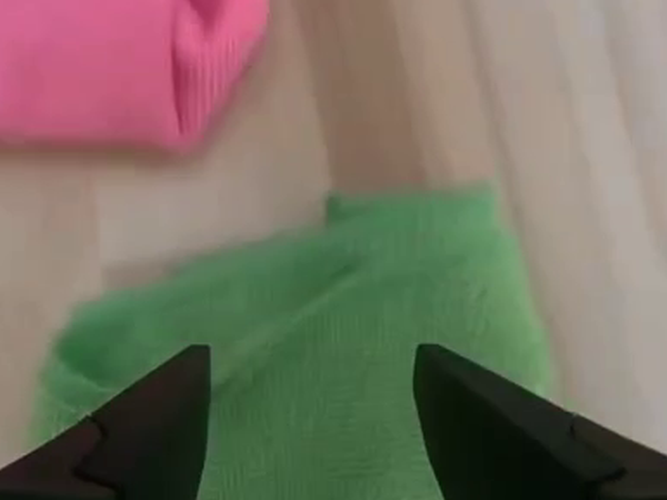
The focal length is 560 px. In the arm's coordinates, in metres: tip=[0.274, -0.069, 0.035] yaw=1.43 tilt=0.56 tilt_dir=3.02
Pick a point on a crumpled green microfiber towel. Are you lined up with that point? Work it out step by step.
Crumpled green microfiber towel: pixel (317, 386)
Going straight down, the gripper lands at: (311, 370)
Error right in the image ≈ 0.002 m
Error up in the image ≈ -0.005 m
Image right, in the arm's axes = (cos(yaw), sin(yaw)) = (cos(1.43), sin(1.43)) = (0.140, 0.990)
Image up, in the arm's axes = (-sin(yaw), cos(yaw)) = (-0.990, 0.140)
Move = error right · image right + error up · image up = 0.002 · (0.140, 0.990) + (-0.005) · (-0.990, 0.140) = (0.005, 0.001) m
Target = tip + move = (0.274, -0.069) + (0.005, 0.001) = (0.279, -0.068) m
Distance to move = √(0.005² + 0.001²) = 0.005 m
Lined up (within 0.02 m)? 0.005 < 0.02, so yes
